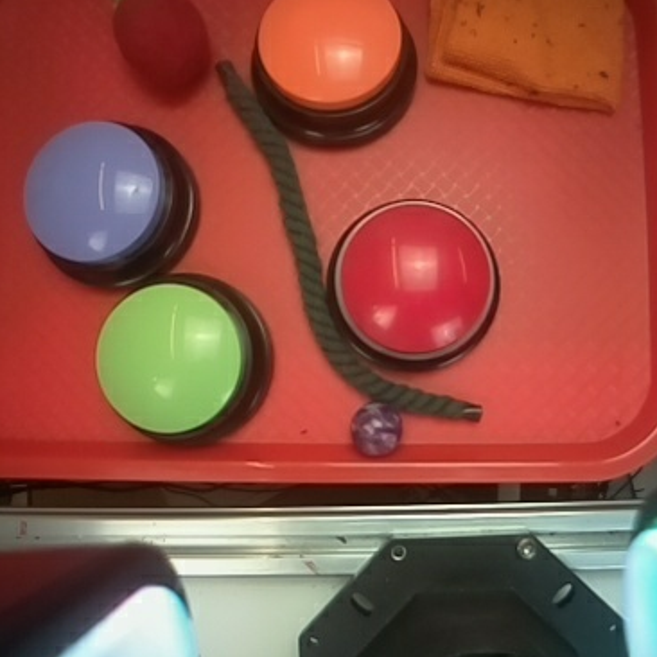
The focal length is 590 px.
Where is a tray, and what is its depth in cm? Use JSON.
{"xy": [587, 254], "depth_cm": 31.0}
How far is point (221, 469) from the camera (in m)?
0.289
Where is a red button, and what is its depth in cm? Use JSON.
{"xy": [413, 279], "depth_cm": 27.7}
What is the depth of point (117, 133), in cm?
27.9
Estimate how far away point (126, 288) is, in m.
0.301
